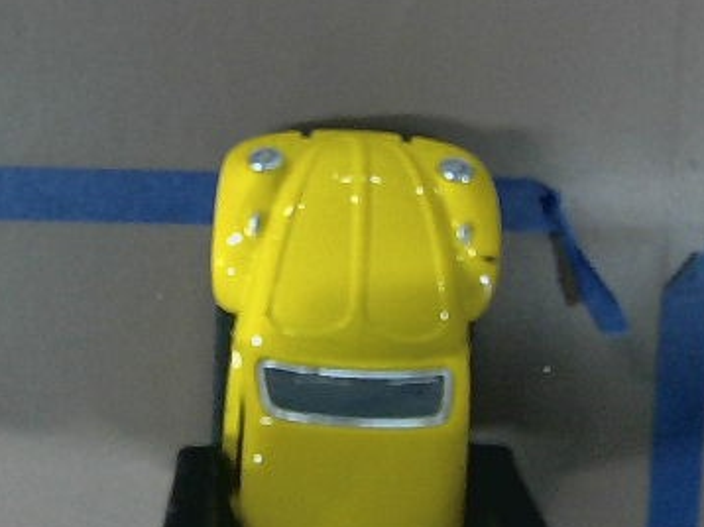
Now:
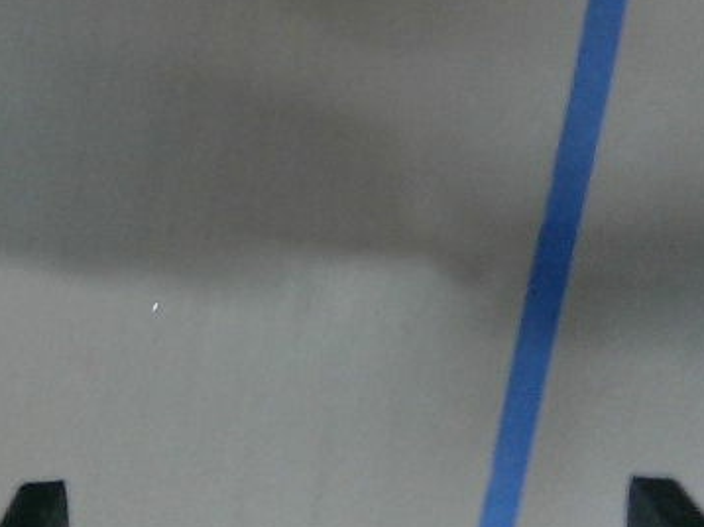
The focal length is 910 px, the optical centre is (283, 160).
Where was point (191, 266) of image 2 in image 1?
out of view
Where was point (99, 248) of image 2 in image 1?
out of view
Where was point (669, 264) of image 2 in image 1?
out of view
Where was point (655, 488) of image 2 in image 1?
on the gripper
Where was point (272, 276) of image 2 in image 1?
out of view
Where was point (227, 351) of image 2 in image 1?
out of view
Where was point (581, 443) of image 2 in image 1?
out of view
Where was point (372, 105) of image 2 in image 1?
out of view
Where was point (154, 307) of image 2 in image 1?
out of view
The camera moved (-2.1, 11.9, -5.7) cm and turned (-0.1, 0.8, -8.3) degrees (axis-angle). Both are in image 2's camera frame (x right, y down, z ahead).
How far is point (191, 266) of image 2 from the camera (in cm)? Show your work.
Same point in image 1: out of view, so can't triangulate
Depth ≈ 24.7 cm
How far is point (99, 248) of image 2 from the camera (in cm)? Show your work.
Same point in image 1: out of view, so can't triangulate
Depth ≈ 24.7 cm
